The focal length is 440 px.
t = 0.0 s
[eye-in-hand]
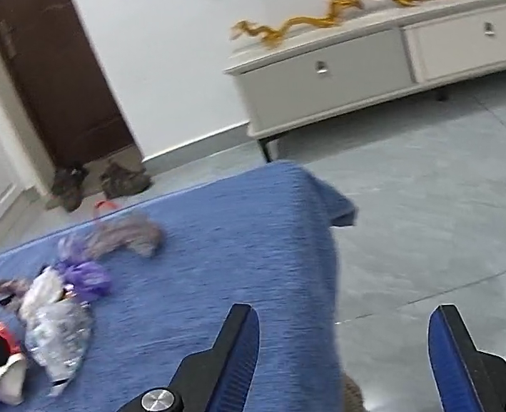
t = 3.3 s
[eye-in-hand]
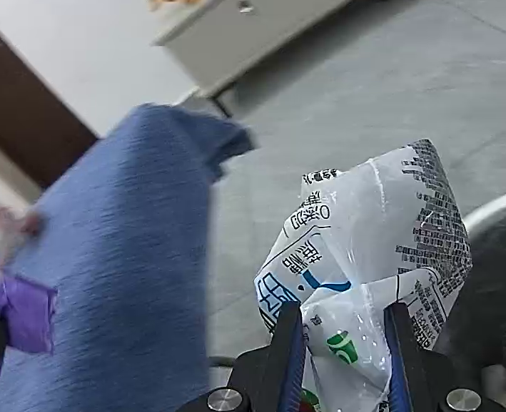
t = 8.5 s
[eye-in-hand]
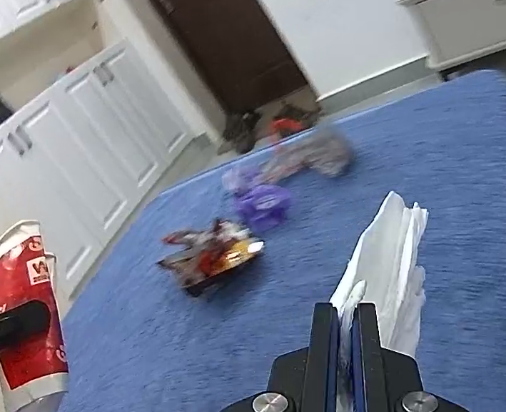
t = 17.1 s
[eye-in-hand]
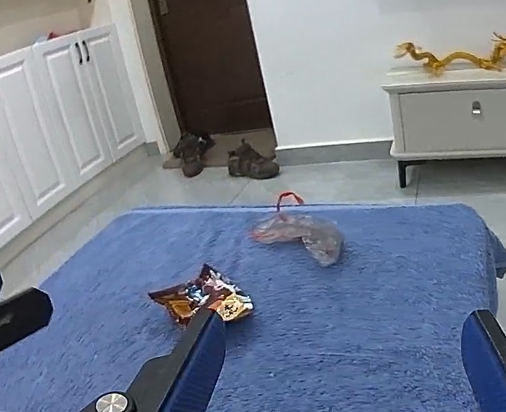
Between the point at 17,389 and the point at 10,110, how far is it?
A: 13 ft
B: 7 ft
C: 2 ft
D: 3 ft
B
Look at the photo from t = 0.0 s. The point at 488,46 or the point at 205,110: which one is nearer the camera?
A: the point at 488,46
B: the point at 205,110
A
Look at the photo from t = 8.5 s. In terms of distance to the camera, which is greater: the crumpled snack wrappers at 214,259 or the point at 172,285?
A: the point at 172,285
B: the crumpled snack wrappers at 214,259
A
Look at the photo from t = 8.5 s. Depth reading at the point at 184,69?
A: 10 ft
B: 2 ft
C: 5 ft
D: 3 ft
A
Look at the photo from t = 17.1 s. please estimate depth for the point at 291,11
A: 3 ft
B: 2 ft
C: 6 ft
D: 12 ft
C
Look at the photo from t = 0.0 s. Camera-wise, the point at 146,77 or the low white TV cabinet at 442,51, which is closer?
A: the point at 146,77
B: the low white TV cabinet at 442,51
B
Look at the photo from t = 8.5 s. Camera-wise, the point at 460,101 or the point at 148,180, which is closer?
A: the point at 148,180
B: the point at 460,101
B
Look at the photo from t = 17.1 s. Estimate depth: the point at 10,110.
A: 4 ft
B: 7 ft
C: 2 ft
B
